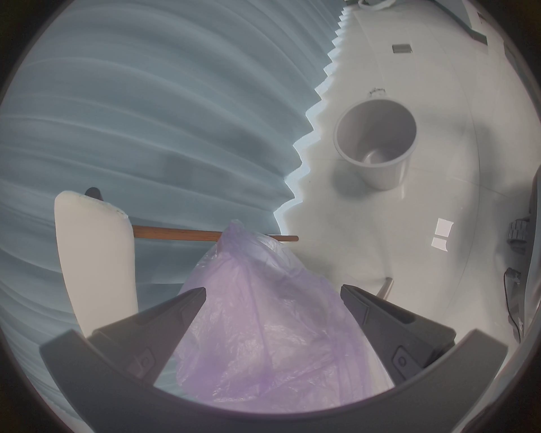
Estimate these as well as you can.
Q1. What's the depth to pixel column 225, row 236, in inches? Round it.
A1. 11

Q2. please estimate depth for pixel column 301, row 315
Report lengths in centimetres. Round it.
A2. 13

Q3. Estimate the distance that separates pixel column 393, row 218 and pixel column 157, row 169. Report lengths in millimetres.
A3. 741

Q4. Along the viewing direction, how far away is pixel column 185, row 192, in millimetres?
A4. 439

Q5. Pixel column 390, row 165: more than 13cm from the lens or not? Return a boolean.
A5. True

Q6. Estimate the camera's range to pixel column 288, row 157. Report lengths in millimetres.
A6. 590

